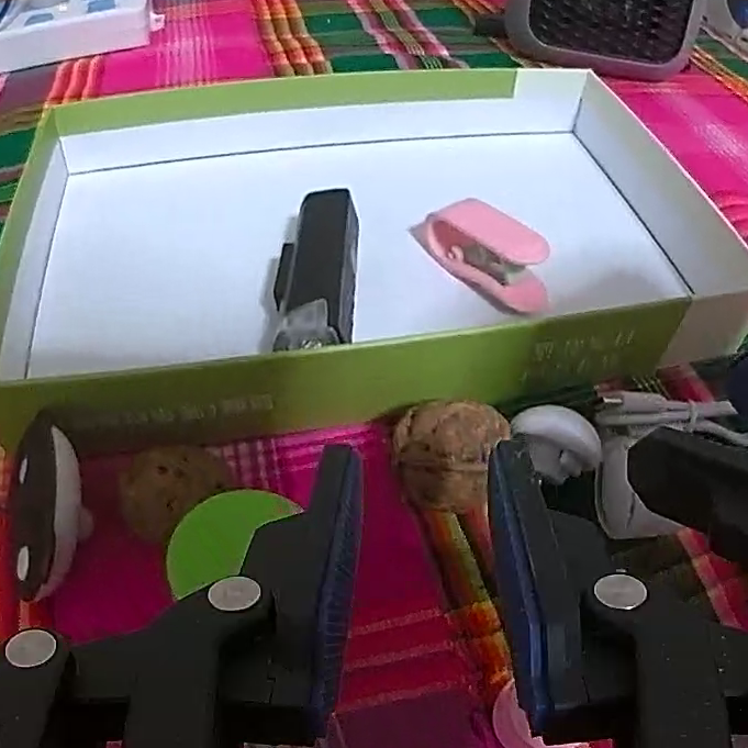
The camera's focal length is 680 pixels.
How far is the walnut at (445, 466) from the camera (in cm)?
16.8
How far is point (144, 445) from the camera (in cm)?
17.1
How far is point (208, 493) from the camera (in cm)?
14.8
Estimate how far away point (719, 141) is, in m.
0.345
